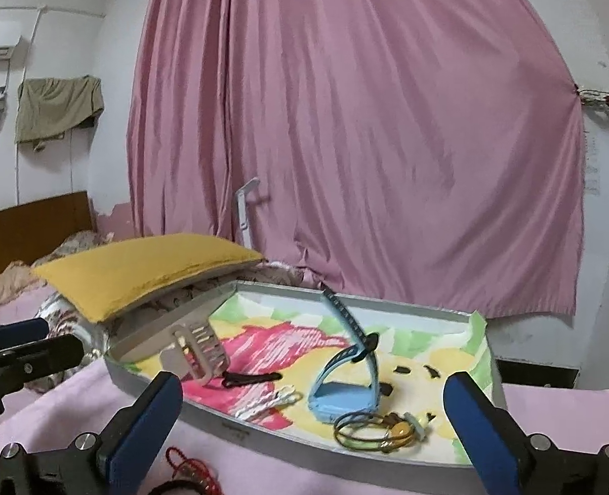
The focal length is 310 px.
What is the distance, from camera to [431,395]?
0.239m

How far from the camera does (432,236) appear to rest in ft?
3.992

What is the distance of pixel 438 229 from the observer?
119.8 centimetres

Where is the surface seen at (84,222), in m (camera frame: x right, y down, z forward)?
(-1.867, -0.271, 2.172)

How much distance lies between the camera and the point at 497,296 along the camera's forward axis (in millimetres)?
1106

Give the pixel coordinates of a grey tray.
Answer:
(358,471)

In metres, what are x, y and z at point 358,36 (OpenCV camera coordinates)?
(0.228, -0.952, 1.139)

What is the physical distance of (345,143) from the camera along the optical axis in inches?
51.10

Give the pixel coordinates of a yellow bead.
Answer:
(401, 430)

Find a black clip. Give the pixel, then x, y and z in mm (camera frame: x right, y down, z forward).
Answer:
(251, 379), at (-49, 120, 266)

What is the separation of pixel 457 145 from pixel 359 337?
3.774 feet

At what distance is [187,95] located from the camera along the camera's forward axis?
1.534 meters

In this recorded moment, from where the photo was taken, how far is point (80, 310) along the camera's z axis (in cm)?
47.1

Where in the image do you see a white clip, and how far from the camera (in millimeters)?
[270,401], 237 millimeters

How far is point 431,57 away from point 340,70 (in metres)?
0.400

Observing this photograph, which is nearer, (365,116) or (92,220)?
(365,116)

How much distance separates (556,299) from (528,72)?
956 millimetres

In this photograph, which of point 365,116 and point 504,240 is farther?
point 365,116

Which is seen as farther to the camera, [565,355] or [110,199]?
[110,199]

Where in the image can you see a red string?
[197,471]

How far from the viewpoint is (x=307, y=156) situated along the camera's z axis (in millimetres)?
1379

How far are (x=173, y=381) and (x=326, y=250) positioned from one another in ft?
4.492

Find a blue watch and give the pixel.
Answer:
[345,390]
